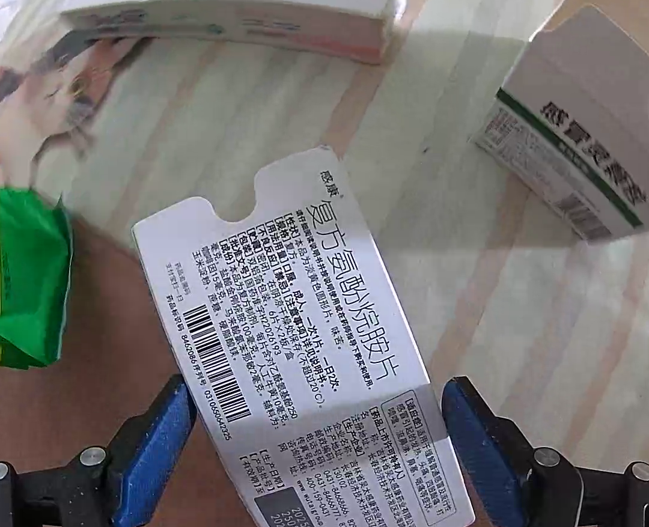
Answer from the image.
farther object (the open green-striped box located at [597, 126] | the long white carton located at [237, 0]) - The long white carton.
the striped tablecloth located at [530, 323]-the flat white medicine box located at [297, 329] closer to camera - The flat white medicine box.
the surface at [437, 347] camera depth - 5.4 inches.
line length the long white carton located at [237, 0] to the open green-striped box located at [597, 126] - 5.8 inches.
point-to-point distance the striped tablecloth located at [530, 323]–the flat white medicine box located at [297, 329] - 4.0 inches.
